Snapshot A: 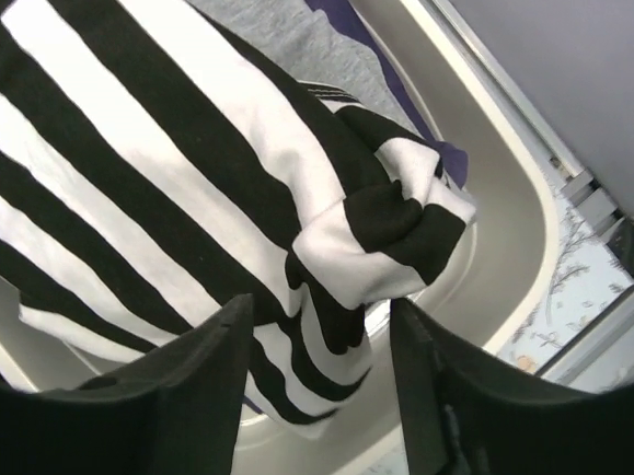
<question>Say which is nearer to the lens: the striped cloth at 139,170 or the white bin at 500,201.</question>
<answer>It's the striped cloth.</answer>
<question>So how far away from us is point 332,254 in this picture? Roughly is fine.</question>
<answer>Somewhere near 12 cm.</answer>
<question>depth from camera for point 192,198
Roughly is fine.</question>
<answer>Around 16 cm.</answer>
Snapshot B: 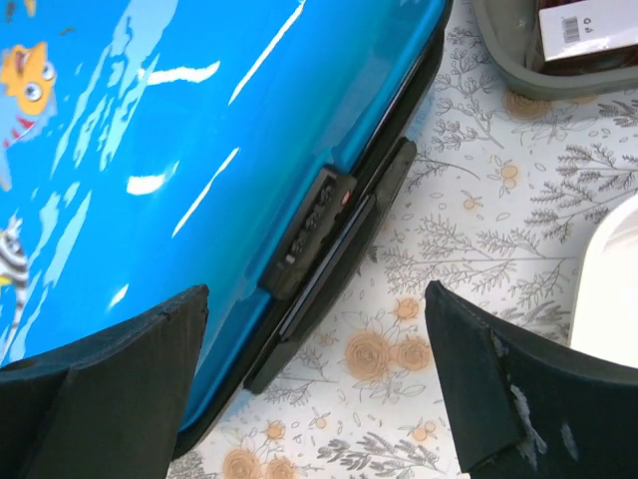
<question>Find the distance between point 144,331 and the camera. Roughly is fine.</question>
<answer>It's 10 cm away.</answer>
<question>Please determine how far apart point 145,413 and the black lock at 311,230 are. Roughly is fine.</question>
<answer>They're about 14 cm apart.</answer>
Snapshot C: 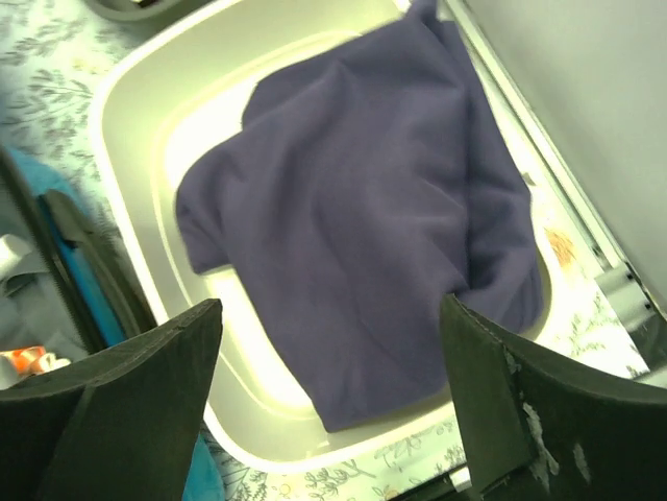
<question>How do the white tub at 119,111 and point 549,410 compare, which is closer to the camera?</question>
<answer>That would be point 549,410.</answer>
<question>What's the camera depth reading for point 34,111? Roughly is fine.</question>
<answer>43 cm or so.</answer>
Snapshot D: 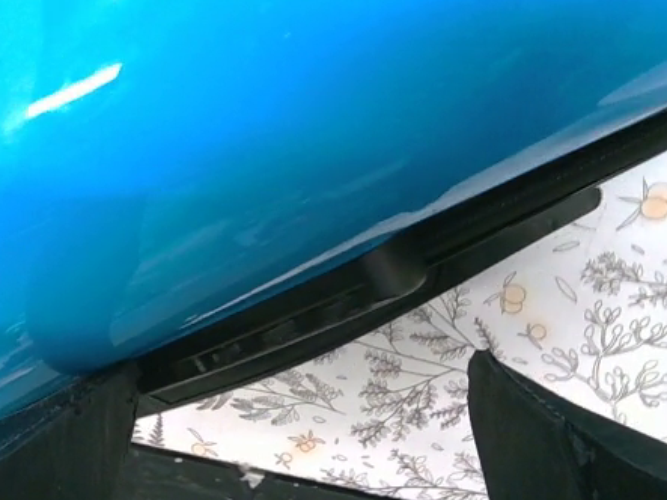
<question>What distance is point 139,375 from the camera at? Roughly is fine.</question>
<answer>I'd estimate 14 cm.</answer>
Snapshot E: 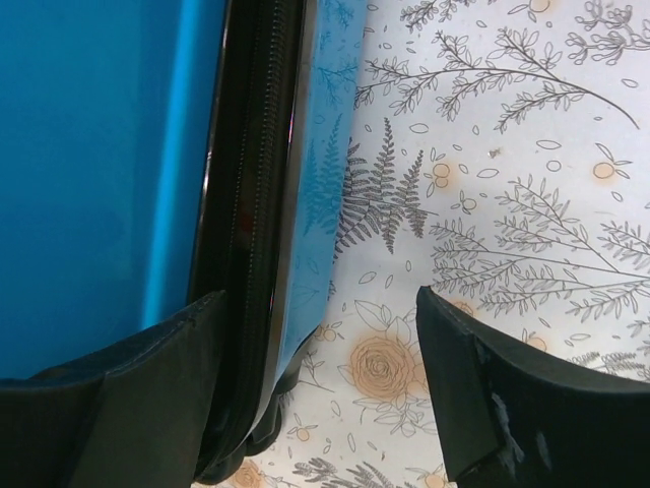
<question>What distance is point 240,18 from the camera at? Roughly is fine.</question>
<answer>Point 240,18 sits about 14 cm away.</answer>
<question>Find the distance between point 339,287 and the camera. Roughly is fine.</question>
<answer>The depth is 25 cm.</answer>
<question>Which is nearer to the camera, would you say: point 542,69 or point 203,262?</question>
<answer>Point 203,262 is the nearer one.</answer>
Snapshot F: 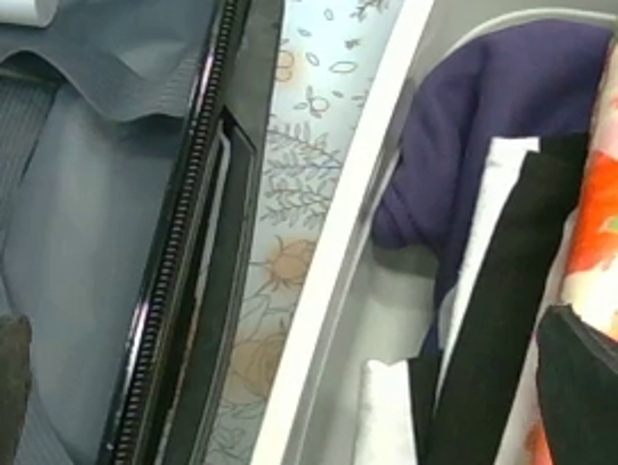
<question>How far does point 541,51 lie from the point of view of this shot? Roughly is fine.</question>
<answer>29 cm from the camera.</answer>
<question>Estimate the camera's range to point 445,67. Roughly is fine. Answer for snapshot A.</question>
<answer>It's about 23 cm away.</answer>
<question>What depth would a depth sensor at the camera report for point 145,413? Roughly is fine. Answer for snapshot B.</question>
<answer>10 cm.</answer>
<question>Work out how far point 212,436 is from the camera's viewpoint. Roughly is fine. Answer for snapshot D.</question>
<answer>Roughly 32 cm from the viewpoint.</answer>
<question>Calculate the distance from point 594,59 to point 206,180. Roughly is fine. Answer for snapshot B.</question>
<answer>Looks like 28 cm.</answer>
